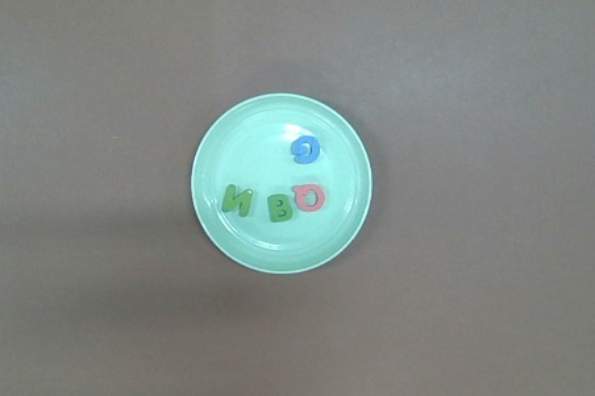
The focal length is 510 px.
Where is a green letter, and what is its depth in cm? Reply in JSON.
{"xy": [242, 200], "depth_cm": 58.0}
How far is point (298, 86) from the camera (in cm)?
56.1
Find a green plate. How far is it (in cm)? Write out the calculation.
Pixel: (281, 174)
Endpoints: (218, 247), (344, 120)
Size in the image = sqrt((344 - 218)**2 + (247 - 120)**2) = 179 px
Actual size ~ 19.7 cm
Depth = focal length * actual size / size in the image = 510 * 19.7 / 179 = 56.1 cm
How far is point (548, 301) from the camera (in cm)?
59.9
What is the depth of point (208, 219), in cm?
57.2
